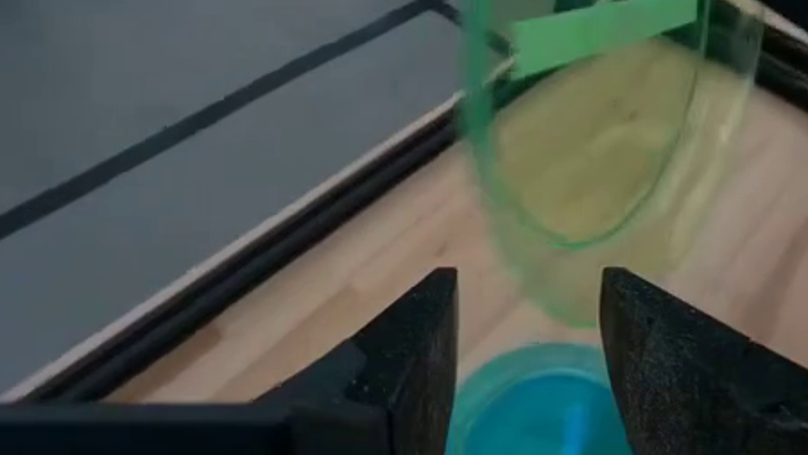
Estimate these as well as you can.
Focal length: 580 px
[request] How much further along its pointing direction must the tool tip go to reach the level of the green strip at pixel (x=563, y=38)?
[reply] Around 4.8 cm forward.
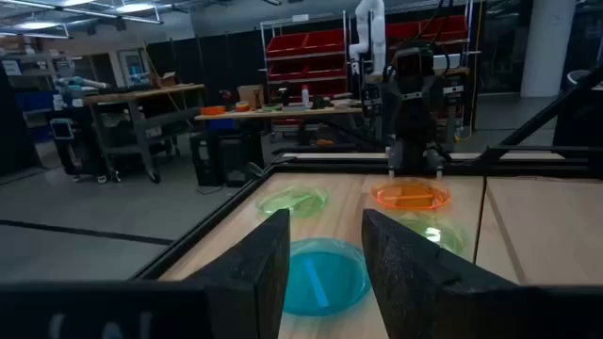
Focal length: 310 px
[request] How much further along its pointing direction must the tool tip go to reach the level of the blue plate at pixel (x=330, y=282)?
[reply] Around 23.0 cm forward.
